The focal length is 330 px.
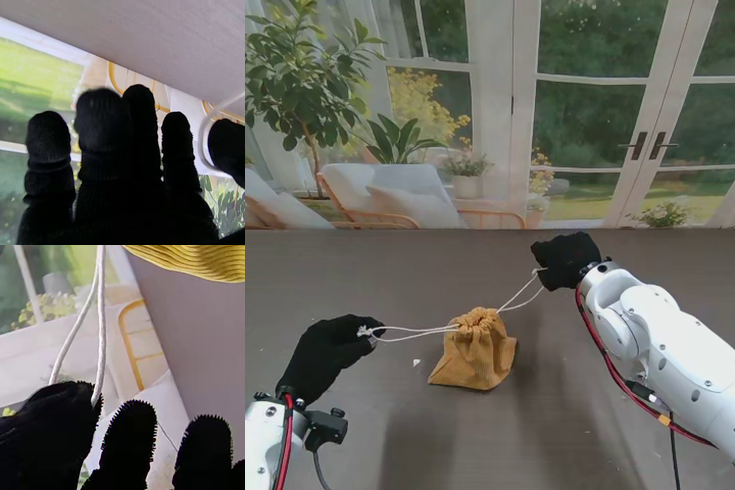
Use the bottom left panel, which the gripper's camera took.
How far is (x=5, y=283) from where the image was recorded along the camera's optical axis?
62.1cm

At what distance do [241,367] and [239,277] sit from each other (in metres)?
0.156

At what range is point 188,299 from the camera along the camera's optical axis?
0.478 meters

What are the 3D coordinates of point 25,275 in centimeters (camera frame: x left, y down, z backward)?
(19.2, -18.0, -63.2)

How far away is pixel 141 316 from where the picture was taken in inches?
26.42

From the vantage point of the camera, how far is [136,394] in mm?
638

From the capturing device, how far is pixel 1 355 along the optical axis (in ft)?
1.960

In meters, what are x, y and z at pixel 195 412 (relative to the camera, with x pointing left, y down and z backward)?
(-0.118, 0.077, -0.568)

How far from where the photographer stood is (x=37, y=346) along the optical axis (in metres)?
0.614

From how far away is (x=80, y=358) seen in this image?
0.627 meters

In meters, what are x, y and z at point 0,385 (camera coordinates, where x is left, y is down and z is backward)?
(0.230, 0.034, -0.588)

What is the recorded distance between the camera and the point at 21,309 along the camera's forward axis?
0.619 m

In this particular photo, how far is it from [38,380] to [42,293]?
0.567ft

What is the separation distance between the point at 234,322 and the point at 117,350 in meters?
0.285

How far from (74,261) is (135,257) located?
12.2cm

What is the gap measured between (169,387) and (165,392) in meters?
0.012

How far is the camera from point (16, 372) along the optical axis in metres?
0.598
